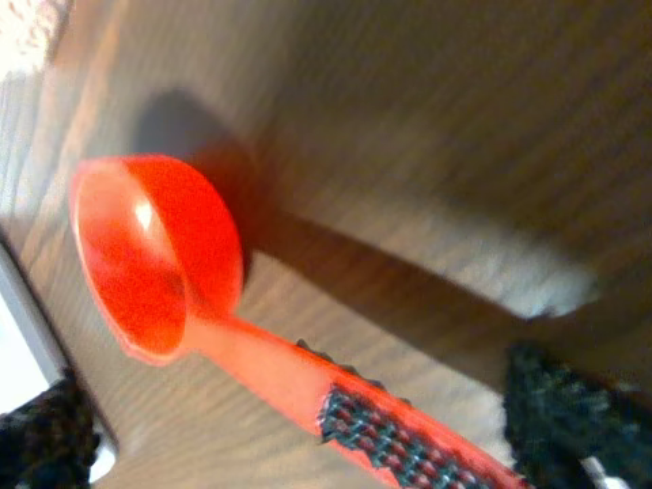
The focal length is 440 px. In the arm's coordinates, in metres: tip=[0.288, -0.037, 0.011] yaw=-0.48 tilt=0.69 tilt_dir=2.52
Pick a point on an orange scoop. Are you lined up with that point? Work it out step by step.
Orange scoop: pixel (189, 292)
Where the gripper would land, going straight down: (364, 341)
Gap right in the picture ~ -0.040 m
Gap up in the picture ~ 0.011 m
Picture right, in the arm's axes = (cos(yaw), sin(yaw)) = (cos(-0.48), sin(-0.48)) = (0.887, -0.462)
Picture up, in the arm's axes = (-sin(yaw), cos(yaw)) = (0.462, 0.887)
Move = gap right * picture right + gap up * picture up = -0.040 * (0.887, -0.462) + 0.011 * (0.462, 0.887) = (-0.030, 0.028) m
New position = tip + move = (0.288, -0.037) + (-0.030, 0.028) = (0.258, -0.009) m
Distance to move = sqrt((-0.030)**2 + 0.028**2) = 0.041 m
Lined up (within 0.02 m)? 0.041 >= 0.02, so no
